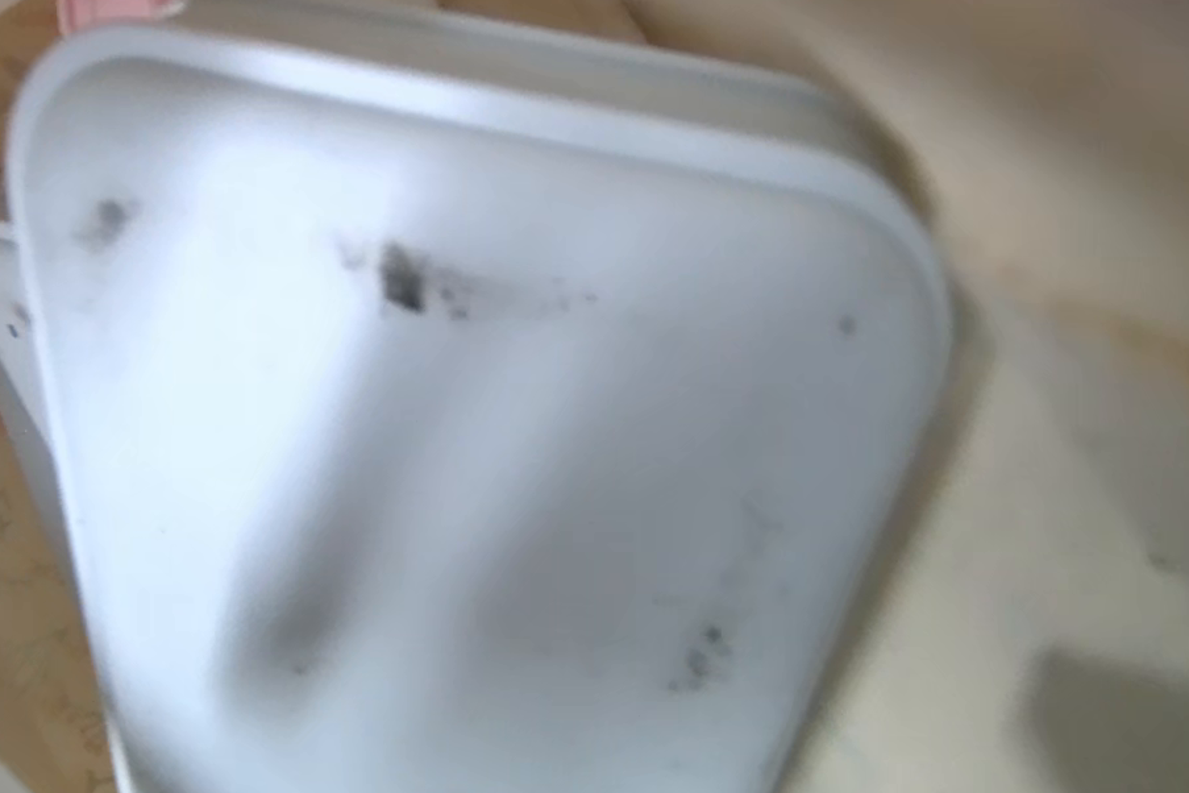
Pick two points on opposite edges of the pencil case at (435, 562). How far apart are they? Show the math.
Physical size ≈ 9.4 cm
Endpoints: (40, 424), (818, 696)
Size in the image = √((818 − 40)² + (696 − 424)²) = 824 px
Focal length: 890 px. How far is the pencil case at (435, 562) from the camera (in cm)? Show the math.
Depth = focal length × physical size / size in the image = 890 × 9.4 / 824 = 10.2 cm
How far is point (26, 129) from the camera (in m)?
0.085
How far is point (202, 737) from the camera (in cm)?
12.3
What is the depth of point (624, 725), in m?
0.107
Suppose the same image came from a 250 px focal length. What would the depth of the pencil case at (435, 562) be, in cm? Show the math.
Depth = focal length × physical size / size in the image = 250 × 9.4 / 824 = 2.9 cm
